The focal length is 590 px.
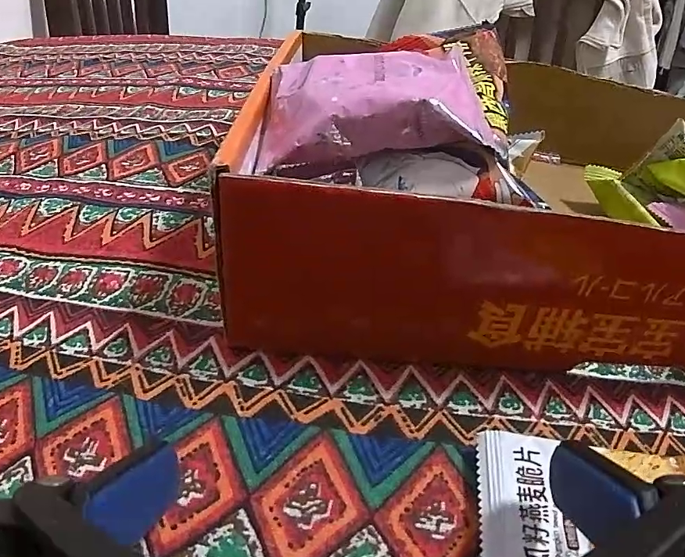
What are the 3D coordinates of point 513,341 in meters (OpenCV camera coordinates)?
(0.061, 0.022, 0.203)

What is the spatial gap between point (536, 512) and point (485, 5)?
108.1 centimetres

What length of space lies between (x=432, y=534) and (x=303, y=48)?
304 millimetres

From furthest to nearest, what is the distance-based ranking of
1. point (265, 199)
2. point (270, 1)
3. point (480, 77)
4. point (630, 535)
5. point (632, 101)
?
1. point (270, 1)
2. point (632, 101)
3. point (480, 77)
4. point (265, 199)
5. point (630, 535)

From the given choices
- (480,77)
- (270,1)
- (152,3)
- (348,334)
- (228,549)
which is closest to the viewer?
(228,549)

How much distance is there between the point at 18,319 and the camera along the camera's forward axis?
8.34 inches

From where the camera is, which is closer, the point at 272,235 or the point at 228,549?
the point at 228,549

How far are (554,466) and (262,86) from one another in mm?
190

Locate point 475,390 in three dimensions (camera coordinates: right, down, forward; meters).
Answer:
(0.048, 0.040, 0.203)

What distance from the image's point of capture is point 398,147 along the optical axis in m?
0.199

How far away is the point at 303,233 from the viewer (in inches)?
7.03

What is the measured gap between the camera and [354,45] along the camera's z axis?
13.99 inches

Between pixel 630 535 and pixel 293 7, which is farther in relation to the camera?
pixel 293 7

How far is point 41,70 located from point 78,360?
0.447 m

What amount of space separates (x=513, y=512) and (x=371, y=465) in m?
0.046

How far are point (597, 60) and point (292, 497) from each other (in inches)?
44.75

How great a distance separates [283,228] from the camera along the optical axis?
0.178 m

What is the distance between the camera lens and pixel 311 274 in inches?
7.41

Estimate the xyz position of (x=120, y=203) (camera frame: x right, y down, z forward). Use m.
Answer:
(-0.118, -0.040, 0.293)

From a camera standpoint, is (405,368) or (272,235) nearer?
(272,235)

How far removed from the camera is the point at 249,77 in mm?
494

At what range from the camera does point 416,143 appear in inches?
7.75

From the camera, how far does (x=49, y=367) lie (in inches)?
7.60
